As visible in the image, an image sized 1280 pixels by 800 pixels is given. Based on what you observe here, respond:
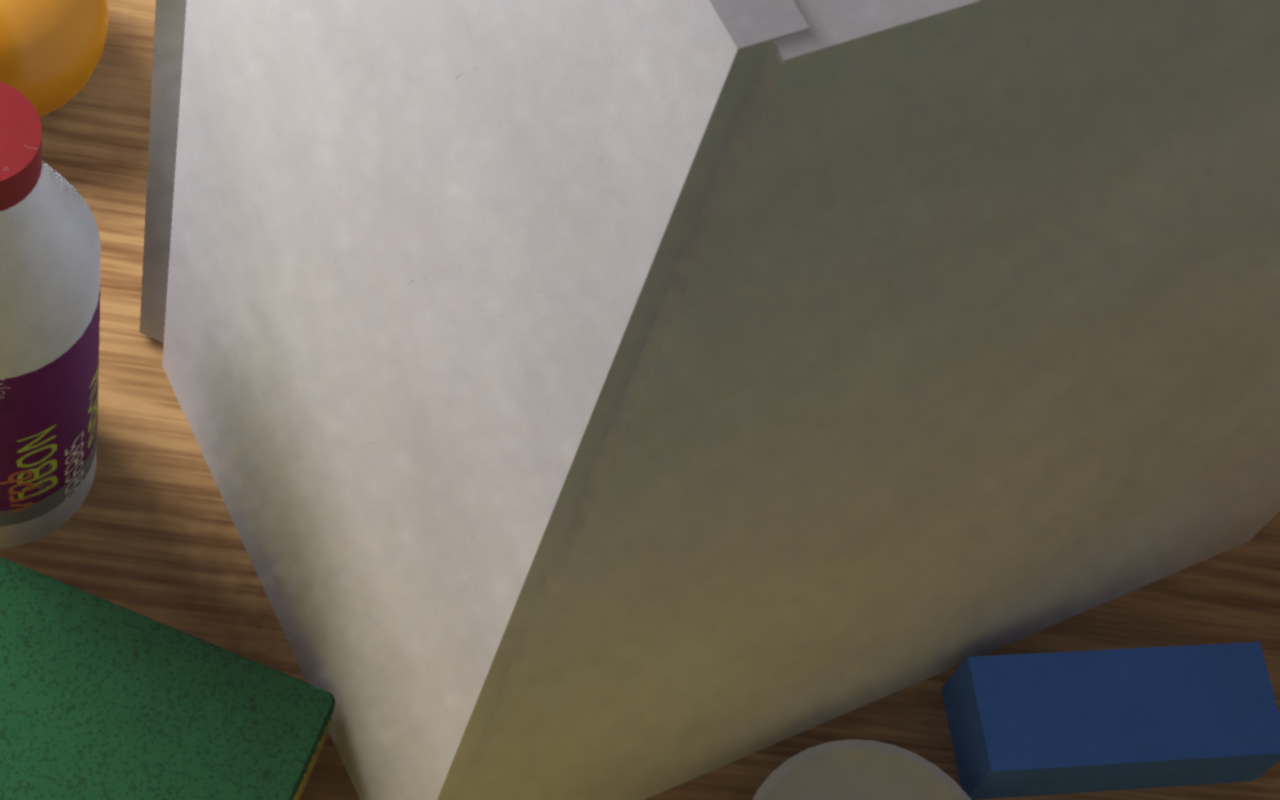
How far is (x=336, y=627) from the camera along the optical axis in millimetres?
644

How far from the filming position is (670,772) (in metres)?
0.686

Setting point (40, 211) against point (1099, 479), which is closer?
point (40, 211)

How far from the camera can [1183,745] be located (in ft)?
2.349

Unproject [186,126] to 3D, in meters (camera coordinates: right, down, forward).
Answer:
(-0.116, -0.070, 0.617)

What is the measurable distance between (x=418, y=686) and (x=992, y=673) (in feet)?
0.664

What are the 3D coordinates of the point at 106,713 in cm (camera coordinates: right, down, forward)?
(-14.3, 8.4, 65.0)

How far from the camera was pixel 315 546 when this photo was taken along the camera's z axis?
63.6cm

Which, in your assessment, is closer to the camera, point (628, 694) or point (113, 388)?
point (628, 694)

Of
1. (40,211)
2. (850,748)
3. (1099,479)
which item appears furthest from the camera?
(850,748)

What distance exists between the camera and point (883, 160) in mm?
380

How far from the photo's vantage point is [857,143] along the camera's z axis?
1.214 feet

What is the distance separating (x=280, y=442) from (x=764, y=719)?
0.160 m

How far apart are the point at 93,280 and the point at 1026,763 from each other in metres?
0.300

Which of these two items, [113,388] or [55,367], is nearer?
[55,367]

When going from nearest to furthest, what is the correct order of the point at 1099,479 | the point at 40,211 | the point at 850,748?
the point at 40,211
the point at 1099,479
the point at 850,748

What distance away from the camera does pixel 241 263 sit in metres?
0.611

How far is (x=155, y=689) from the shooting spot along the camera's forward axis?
2.151 ft

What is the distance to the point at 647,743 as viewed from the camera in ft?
2.110

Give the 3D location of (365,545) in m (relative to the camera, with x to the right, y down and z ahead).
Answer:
(-0.067, 0.036, 0.591)

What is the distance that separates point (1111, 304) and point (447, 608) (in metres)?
0.163

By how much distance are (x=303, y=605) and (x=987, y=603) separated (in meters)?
0.193

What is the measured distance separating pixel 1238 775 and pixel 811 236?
0.402 m
